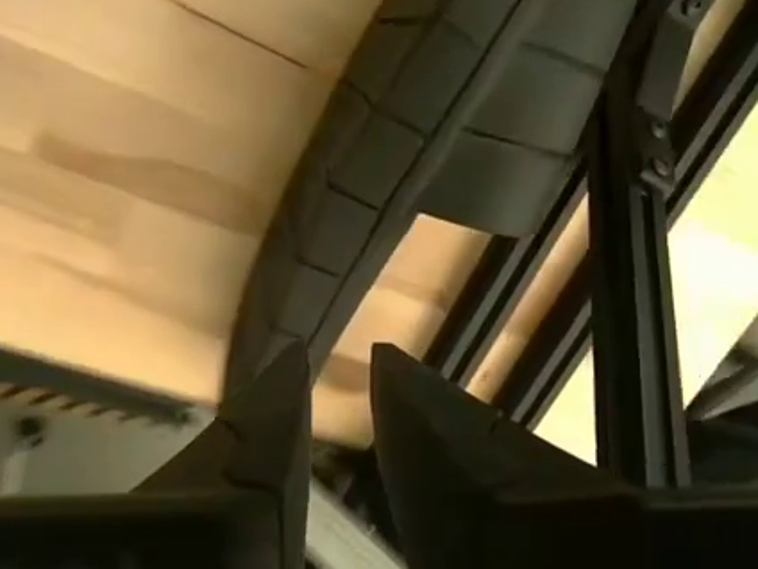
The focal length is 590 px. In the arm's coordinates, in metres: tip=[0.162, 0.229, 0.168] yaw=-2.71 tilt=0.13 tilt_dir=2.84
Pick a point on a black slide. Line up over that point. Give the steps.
Black slide: at (446, 136)
Spot straight below the gripper: (282, 138)
Offset right in the picture ~ 0.060 m
Offset up in the picture ~ 0.011 m
Picture right, in the arm's axes = (cos(yaw), sin(yaw)) = (cos(-2.71), sin(-2.71)) = (-0.908, -0.418)
Picture up, in the arm's axes = (-sin(yaw), cos(yaw)) = (0.418, -0.908)
Move = offset right * picture right + offset up * picture up = 0.060 * (-0.908, -0.418) + 0.011 * (0.418, -0.908) = (-0.050, -0.035) m
Target = tip + move = (0.162, 0.229) + (-0.050, -0.035) = (0.112, 0.194) m
Length of the move = sqrt((-0.050)**2 + (-0.035)**2) = 0.061 m
Lined up before the move (within 0.02 m)? 0.061 >= 0.02, so no
